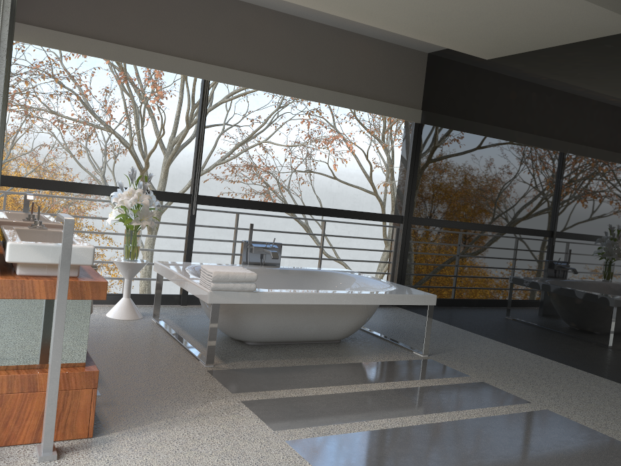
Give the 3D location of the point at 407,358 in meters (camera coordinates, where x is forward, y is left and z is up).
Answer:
(4.69, -0.77, -0.99)

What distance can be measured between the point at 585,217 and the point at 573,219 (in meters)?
0.11

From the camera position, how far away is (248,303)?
13.0ft

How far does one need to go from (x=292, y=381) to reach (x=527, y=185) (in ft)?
10.2

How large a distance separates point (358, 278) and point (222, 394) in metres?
2.34

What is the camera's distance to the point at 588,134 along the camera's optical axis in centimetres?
503

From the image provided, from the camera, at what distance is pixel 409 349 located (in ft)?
16.3

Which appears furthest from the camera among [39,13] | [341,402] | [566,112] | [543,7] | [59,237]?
[566,112]

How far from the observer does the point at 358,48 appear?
6402 mm

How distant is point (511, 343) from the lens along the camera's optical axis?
18.4ft

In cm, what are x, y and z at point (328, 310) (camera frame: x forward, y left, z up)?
(458, -14, -60)

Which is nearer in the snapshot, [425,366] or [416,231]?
[425,366]

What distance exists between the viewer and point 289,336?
4.59 metres

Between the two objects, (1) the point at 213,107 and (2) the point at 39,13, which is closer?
(2) the point at 39,13

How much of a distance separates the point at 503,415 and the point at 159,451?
6.85ft

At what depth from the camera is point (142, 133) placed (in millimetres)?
17006

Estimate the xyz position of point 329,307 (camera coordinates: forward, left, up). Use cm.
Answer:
(457, -15, -57)

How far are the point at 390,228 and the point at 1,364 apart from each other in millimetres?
20205

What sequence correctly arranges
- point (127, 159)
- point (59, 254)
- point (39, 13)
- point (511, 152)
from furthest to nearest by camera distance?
point (127, 159), point (511, 152), point (39, 13), point (59, 254)

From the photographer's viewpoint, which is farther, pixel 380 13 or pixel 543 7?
pixel 380 13

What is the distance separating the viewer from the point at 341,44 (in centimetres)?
629

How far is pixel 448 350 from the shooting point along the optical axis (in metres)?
5.14

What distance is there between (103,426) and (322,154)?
5.80 meters
